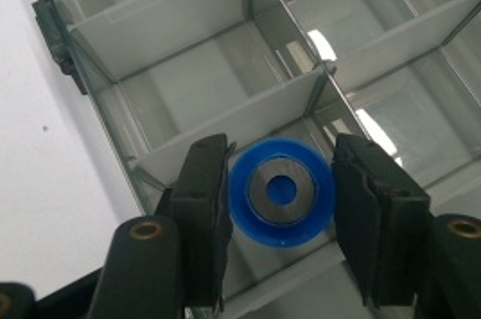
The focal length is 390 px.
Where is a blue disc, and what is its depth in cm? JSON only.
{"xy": [275, 235], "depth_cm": 8.6}
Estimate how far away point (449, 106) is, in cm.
15.4
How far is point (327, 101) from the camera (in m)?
0.140
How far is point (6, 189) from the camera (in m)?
0.149
